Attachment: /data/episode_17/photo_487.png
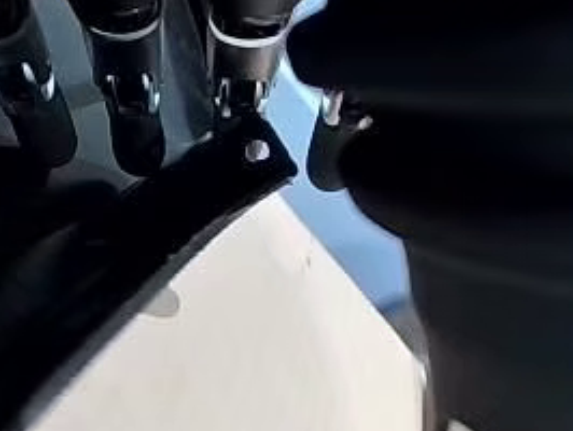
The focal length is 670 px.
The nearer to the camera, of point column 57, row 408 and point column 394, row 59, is point column 394, row 59.
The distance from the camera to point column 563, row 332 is fifty-eight millimetres.
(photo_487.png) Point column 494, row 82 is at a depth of fifty-four millimetres.
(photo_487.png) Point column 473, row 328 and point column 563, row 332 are seven millimetres apart.
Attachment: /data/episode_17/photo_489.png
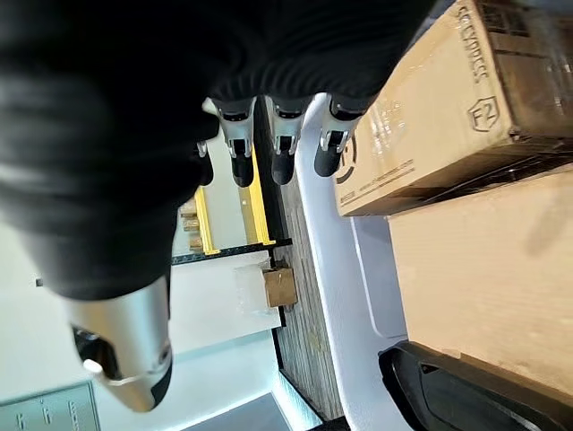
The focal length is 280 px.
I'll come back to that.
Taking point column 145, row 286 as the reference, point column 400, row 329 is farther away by three hundred eighty-four millimetres.
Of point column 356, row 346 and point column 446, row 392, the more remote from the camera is point column 356, row 346.
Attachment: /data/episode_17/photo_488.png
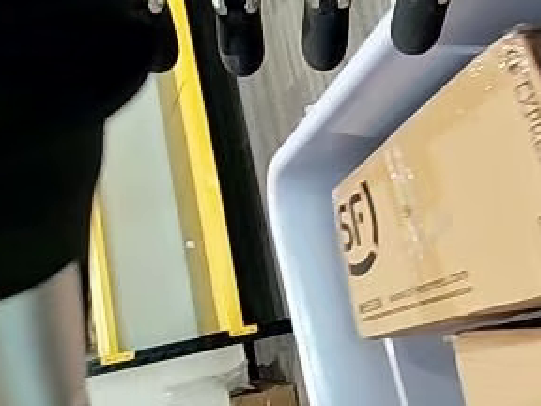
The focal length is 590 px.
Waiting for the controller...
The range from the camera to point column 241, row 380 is one thousand four hundred eighty-four millimetres.
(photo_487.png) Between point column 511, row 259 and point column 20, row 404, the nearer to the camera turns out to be point column 511, row 259.
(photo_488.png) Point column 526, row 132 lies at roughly two hundred seventy-one millimetres from the camera.
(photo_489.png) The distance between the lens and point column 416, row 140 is two hundred eighty-one millimetres.
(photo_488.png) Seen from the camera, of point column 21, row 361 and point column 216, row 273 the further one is point column 216, row 273.
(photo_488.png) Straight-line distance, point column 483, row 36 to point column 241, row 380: one thousand three hundred thirteen millimetres.
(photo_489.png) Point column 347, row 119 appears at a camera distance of one hundred twenty millimetres.
